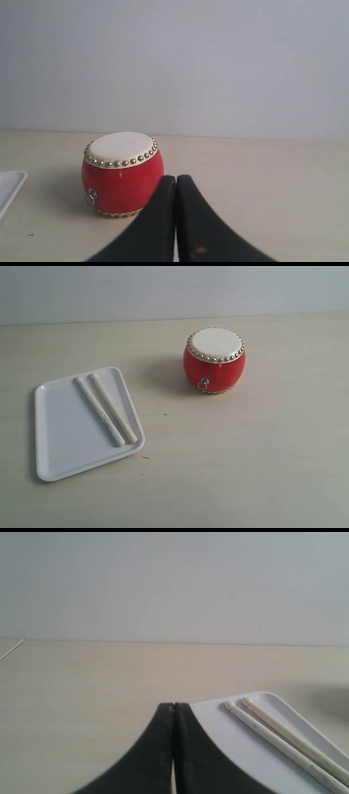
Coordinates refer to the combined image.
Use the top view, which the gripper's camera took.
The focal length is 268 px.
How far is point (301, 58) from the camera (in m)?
0.57
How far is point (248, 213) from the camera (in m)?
0.43
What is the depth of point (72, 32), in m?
0.63
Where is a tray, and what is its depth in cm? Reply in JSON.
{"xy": [8, 188], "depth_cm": 51.5}
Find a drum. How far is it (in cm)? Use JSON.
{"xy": [123, 173], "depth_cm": 39.7}
